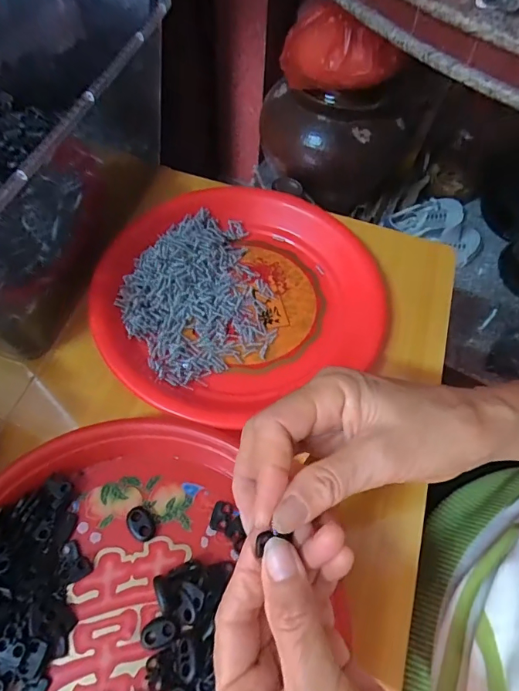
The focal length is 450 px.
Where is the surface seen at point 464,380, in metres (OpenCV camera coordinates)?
(0.391, 0.067, 0.857)

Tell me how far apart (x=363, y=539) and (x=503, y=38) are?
20.10 inches

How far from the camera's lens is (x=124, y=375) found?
1.049ft

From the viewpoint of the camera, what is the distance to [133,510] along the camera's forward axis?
29.0cm

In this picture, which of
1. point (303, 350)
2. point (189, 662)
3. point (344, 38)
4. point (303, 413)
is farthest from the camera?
point (344, 38)

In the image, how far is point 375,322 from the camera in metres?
0.38

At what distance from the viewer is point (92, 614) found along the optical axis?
10.52 inches

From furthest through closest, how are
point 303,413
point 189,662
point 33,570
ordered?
point 33,570, point 189,662, point 303,413

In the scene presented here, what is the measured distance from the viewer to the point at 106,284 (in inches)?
14.38

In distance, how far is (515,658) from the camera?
0.24m

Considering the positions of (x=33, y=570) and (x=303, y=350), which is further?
(x=303, y=350)

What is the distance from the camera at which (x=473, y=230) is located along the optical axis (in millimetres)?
1040

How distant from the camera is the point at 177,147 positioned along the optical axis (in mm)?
1004

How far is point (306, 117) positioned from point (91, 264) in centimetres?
60.0

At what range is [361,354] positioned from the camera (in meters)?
0.36

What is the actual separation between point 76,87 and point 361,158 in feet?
1.88

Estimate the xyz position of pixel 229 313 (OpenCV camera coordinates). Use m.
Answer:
(-0.024, -0.026, 0.369)

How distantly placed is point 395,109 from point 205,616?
3.093ft

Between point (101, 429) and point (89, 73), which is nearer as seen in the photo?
point (101, 429)

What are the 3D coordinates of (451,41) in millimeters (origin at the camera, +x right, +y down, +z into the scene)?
(216, -343, 507)

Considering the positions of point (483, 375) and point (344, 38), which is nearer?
point (344, 38)

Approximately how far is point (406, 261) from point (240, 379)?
20.3 centimetres

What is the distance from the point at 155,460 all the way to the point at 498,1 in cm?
56.8
